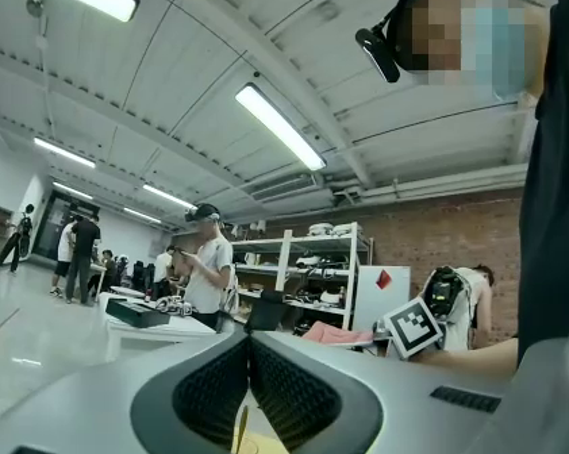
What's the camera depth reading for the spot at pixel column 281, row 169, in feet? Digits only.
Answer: 11.1
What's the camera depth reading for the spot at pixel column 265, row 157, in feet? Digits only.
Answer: 10.4
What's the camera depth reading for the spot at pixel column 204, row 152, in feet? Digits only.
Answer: 10.3
